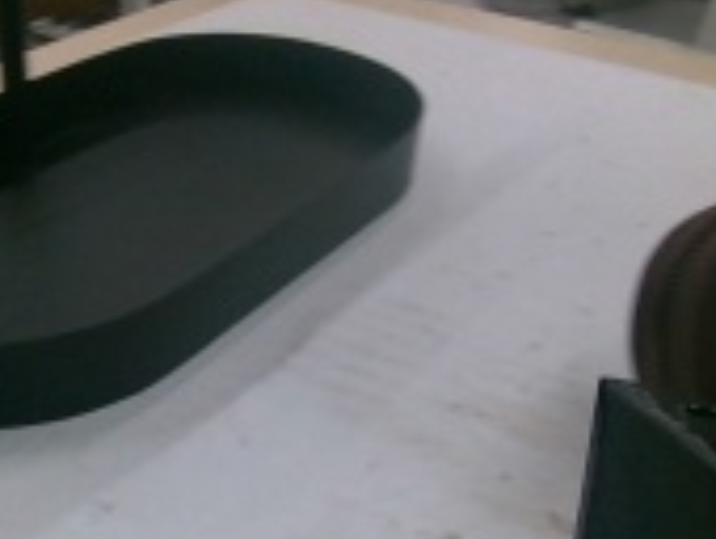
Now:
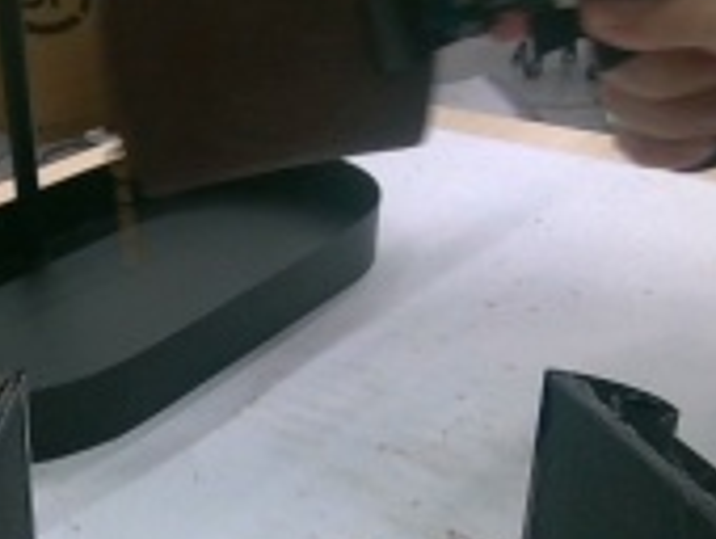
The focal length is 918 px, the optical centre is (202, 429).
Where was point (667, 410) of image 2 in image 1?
on the gripper
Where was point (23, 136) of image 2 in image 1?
[9, 12]
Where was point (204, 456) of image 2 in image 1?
[250, 416]
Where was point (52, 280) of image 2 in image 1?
[44, 192]
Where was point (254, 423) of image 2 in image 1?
[304, 374]
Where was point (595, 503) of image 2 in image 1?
on the gripper
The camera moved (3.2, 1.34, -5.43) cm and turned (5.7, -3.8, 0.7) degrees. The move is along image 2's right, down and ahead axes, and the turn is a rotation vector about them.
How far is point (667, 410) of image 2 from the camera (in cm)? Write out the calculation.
Match in image 1: it moves with the camera, so can't triangulate
Depth by eye ≈ 9.4 cm
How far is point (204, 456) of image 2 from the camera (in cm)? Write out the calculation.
Match in image 1: (250, 416)
Lens distortion: small
Corrected for the turn = (250, 416) rotated by (-5.7, 3.8, -0.7) degrees = (312, 507)
Parallax in x = 312 − 204 = 108 px
Pixels from centre = 312 − 202 = 110 px
Depth = (focal length × move right − pixels from centre × move ahead) / parallax = (918 × 3.2 − 110 × (-5.43)) / 108 = (2937.6 − (-597.3)) / 108 = 3534.9 / 108 = 32.7 cm
